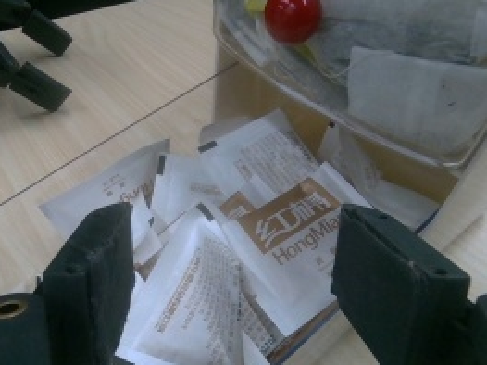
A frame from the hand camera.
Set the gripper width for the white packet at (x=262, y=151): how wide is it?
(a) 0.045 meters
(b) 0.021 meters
a
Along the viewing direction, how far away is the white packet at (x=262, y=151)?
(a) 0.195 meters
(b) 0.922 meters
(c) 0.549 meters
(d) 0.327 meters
a
